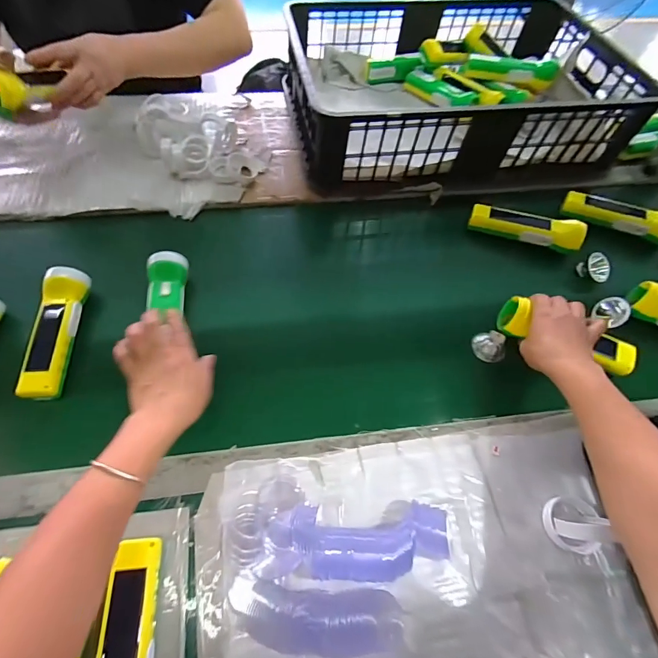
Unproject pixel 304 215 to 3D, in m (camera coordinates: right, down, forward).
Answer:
(-0.048, -0.210, 0.692)

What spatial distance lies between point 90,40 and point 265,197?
0.355 meters

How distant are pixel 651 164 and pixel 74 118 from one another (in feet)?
3.641

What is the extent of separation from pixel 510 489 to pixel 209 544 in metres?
0.332

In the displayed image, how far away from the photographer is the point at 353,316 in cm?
67.0

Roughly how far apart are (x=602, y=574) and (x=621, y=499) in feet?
0.482

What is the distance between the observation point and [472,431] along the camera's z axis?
1.513 ft

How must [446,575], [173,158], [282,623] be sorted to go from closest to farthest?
[282,623] → [446,575] → [173,158]

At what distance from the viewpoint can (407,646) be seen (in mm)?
348

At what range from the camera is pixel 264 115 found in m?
0.774

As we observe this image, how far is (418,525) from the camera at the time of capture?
1.193 feet

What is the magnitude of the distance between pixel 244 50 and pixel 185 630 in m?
0.905

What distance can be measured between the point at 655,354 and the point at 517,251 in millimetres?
266

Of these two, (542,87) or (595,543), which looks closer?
(595,543)

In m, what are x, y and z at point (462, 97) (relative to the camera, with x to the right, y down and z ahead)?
(0.263, -0.458, 0.768)

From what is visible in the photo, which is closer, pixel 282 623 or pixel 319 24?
pixel 282 623

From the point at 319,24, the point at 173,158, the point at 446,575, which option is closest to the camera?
the point at 446,575

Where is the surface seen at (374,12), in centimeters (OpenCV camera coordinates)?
(9.2, -65.4, 78.8)

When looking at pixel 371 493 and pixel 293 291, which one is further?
pixel 293 291

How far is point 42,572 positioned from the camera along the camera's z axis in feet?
0.781

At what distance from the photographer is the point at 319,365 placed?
653mm

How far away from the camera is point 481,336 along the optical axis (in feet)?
1.730

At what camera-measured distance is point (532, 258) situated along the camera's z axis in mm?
653
